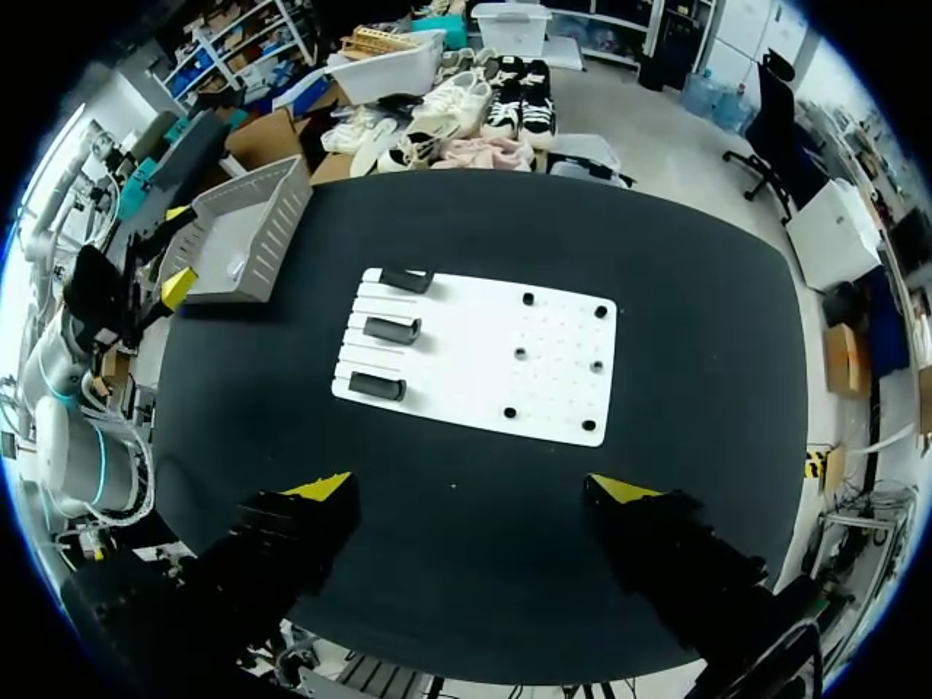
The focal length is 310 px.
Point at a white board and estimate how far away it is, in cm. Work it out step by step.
Location: (463, 374)
Endpoints: (465, 425), (491, 280)
Span in the image = sqrt((491 - 465)^2 + (425 - 280)^2) = 147 px
Actual span ≈ 15.9 cm
Distance from the camera = focal length * actual span / span in the image = 310 * 15.9 / 147 = 33.5 cm
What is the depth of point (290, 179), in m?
0.343
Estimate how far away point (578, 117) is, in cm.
136.0
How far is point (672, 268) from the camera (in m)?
0.321
